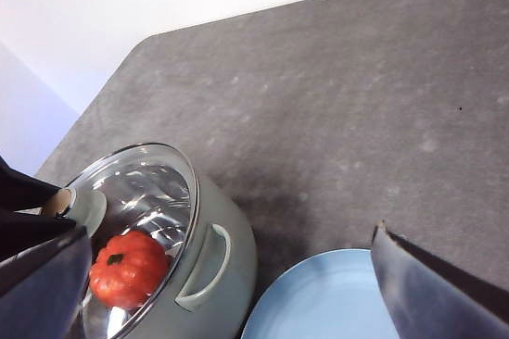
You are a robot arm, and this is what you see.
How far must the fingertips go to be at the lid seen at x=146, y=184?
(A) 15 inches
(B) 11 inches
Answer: A
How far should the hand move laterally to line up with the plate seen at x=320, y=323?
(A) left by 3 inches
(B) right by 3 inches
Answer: B
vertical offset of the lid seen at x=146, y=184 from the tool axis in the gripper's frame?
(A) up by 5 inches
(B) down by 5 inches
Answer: B
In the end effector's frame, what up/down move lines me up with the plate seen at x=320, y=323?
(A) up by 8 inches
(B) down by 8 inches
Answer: B
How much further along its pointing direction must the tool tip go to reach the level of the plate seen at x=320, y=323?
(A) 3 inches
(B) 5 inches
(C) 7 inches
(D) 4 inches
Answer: C
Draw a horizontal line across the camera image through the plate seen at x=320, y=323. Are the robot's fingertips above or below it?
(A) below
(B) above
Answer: B
